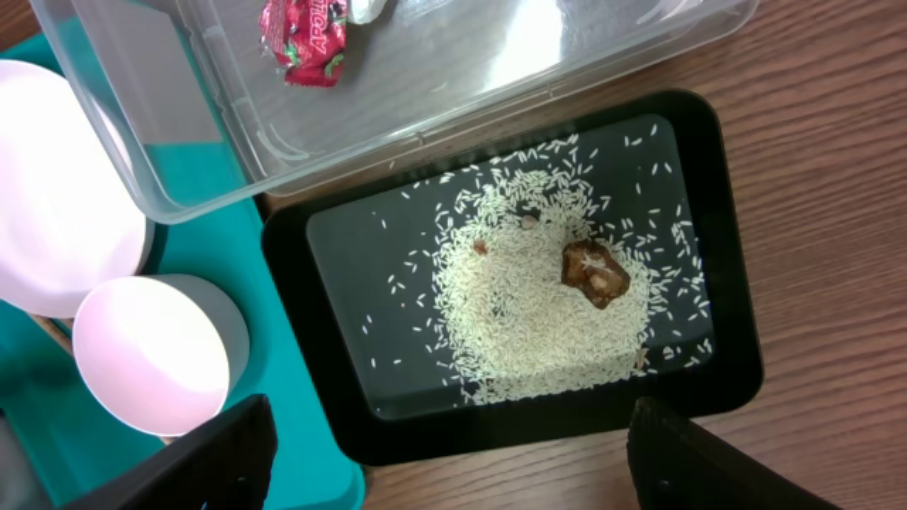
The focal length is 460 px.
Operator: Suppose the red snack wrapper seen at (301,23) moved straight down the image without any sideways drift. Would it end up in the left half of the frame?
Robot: Yes.
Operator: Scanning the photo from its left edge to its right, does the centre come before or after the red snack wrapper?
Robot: After.
